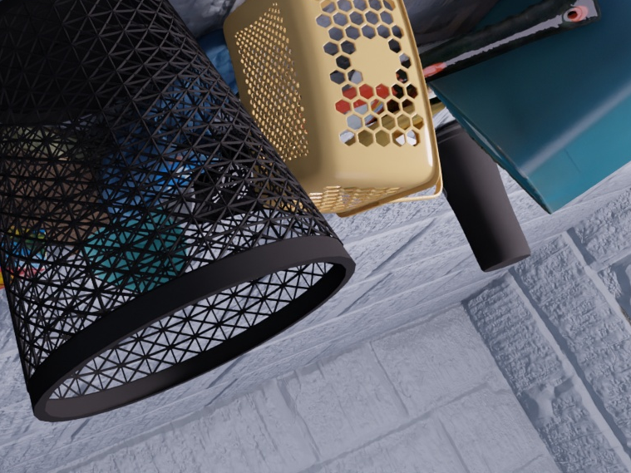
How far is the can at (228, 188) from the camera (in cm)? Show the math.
Edges: (176, 204), (293, 188)
Actual size across the line of sight ≈ 12.7 cm
Size in pixels = √((293 − 176)² + (204 − 188)²) = 118 px
Focal length ≈ 760 px
Distance = focal length × actual size ÷ size in pixels = 760 × 12.7 ÷ 118 = 81.8 cm
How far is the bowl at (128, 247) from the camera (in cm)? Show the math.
Edges: (93, 273), (183, 229)
Actual size across the line of sight ≈ 11.3 cm
Size in pixels = √((183 − 93)² + (273 − 229)²) = 100 px
Distance = focal length × actual size ÷ size in pixels = 760 × 11.3 ÷ 100 = 85.9 cm
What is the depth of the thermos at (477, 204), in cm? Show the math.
Edges: (449, 122), (506, 266)
Actual size across the line of sight ≈ 22.9 cm
Size in pixels = √((506 − 449)² + (266 − 122)²) = 155 px
Distance = focal length × actual size ÷ size in pixels = 760 × 22.9 ÷ 155 = 112.3 cm
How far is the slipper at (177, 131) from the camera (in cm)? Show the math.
Edges: (213, 31), (213, 222)
Actual size across the line of sight ≈ 16.8 cm
Size in pixels = 222 − 31 = 191 px
Distance = focal length × actual size ÷ size in pixels = 760 × 16.8 ÷ 191 = 66.8 cm
